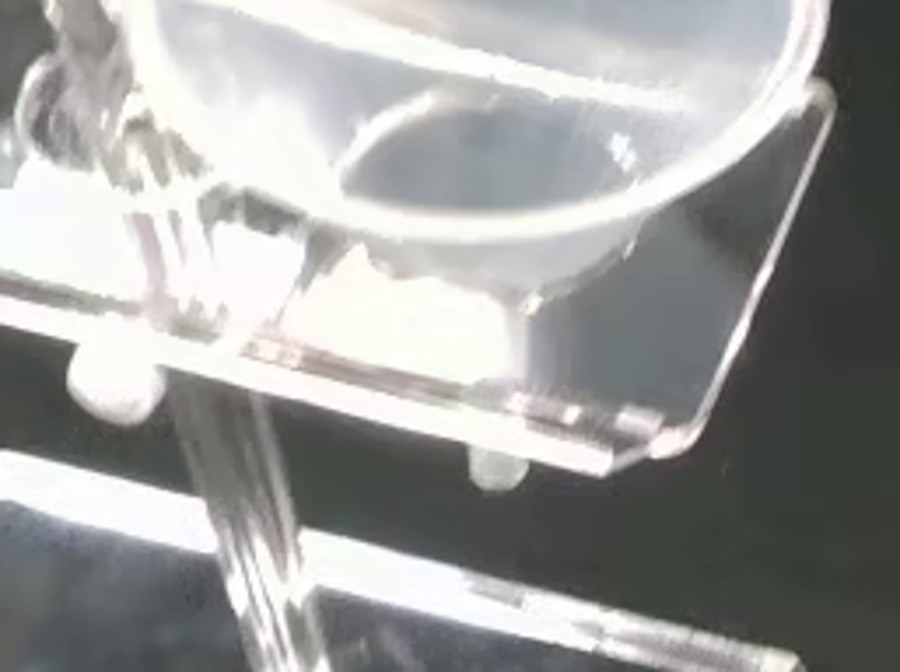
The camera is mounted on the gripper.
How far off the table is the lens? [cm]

Approx. 39.0 cm

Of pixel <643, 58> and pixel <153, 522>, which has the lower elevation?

Pixel <153, 522>

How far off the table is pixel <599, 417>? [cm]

Approx. 17.7 cm

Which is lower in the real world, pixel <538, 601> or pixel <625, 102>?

Pixel <538, 601>

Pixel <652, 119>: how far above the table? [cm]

Approx. 18.8 cm

